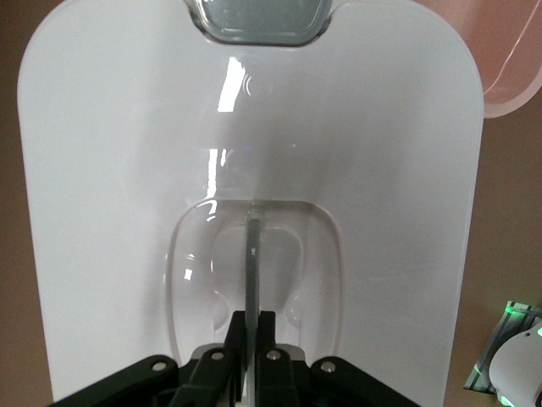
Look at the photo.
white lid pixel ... (255, 127)
